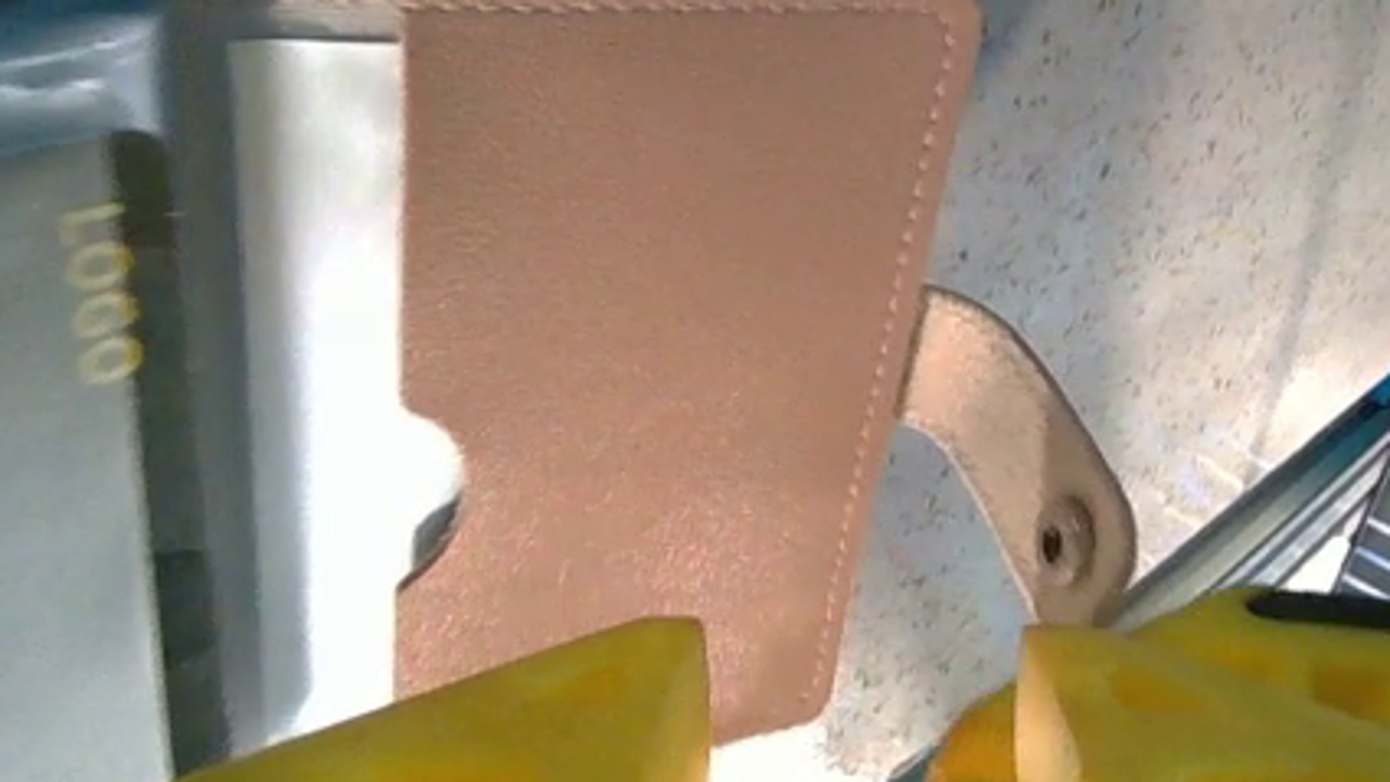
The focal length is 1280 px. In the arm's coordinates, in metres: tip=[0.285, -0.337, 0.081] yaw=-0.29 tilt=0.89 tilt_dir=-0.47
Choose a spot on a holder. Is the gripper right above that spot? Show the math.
Holder: pixel (665, 322)
Spot straight below the gripper: (407, 353)
Gap right in the picture ~ 0.022 m
Gap up in the picture ~ -0.005 m (measured in the arm's xy plane; from this camera angle, the point appears above the landing spot)
Picture right, in the arm's axes = (cos(yaw), sin(yaw)) = (cos(-0.29), sin(-0.29)) = (0.958, -0.286)
Picture up, in the arm's axes = (-sin(yaw), cos(yaw)) = (0.286, 0.958)
Move = gap right * picture right + gap up * picture up = 0.022 * (0.958, -0.286) + (-0.005) * (0.286, 0.958) = (0.020, -0.011) m
Target = tip + move = (0.285, -0.337) + (0.020, -0.011) = (0.305, -0.348) m
Length of the move = sqrt(0.020**2 + (-0.011)**2) = 0.023 m
Lined up (within 0.02 m)? 0.023 >= 0.02, so no
